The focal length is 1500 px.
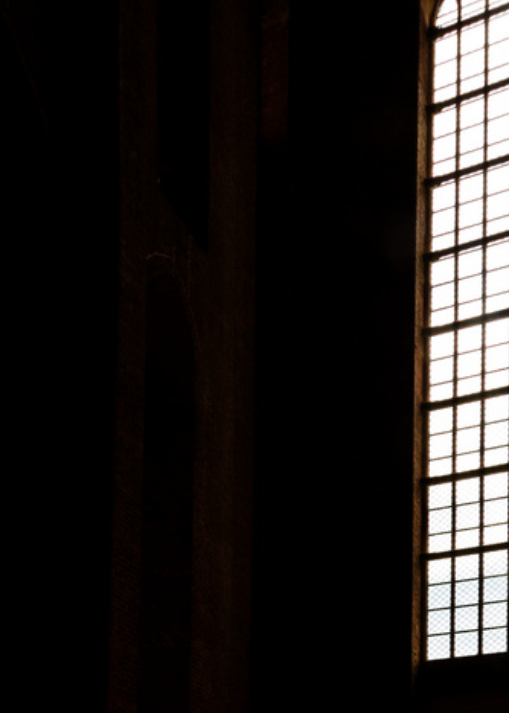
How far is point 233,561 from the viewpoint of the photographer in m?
19.4

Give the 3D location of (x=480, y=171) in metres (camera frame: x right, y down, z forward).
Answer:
(3.35, -2.73, 22.97)

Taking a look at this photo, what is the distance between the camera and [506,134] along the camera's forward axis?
2283cm

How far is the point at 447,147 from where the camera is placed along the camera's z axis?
23.5 m

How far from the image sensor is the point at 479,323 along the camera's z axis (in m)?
22.2

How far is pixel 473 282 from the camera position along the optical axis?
22.5 metres

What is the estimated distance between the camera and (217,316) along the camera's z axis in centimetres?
1916

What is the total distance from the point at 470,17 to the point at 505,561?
8501 millimetres

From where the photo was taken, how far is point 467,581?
2116 centimetres

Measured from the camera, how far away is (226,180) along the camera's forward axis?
20.0m

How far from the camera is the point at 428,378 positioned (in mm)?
22627

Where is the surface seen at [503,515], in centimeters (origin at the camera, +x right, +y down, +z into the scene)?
(346, 223, 2112)

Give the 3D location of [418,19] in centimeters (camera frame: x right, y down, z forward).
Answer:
(249, -516, 2383)
